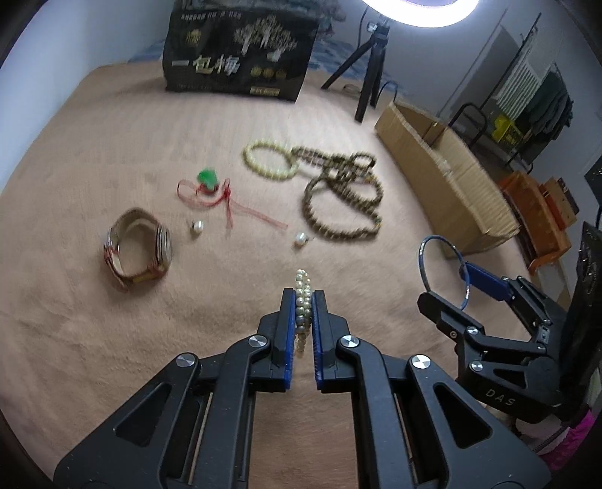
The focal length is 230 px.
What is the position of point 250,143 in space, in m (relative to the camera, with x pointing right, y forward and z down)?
(-0.060, 0.249, -0.110)

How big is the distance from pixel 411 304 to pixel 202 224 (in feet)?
0.653

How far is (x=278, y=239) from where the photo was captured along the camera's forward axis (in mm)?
193

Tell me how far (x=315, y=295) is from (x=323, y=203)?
0.436ft

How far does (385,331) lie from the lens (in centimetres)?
17.5

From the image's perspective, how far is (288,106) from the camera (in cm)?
32.4

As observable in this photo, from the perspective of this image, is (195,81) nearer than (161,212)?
No

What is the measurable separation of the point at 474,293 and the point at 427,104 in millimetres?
2103

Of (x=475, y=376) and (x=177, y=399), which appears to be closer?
(x=177, y=399)

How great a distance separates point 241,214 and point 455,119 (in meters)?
2.129

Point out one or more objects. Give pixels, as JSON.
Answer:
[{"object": "white pearl strand", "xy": [303, 297]}]

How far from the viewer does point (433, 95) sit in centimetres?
152.7

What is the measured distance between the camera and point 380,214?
24.4 cm

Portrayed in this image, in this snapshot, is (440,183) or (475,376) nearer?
(475,376)

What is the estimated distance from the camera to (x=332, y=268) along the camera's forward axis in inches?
7.57

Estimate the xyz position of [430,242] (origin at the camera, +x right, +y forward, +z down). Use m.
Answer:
(0.153, 0.247, 0.006)

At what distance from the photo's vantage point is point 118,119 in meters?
0.216

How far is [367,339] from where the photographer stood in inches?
6.60
